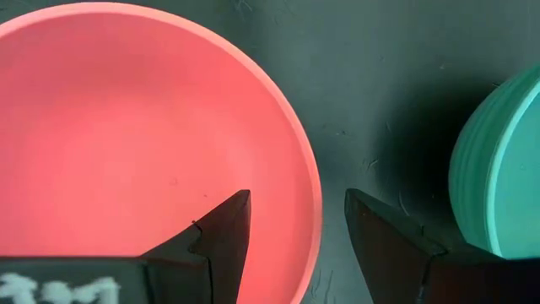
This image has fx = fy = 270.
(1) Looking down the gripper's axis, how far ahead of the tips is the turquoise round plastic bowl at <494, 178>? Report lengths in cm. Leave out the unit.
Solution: 1.0
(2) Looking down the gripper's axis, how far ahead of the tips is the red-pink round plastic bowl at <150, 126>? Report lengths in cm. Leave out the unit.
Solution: 5.5
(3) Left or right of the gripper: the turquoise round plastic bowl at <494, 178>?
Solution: right
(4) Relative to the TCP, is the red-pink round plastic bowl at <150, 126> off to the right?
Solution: Nope.
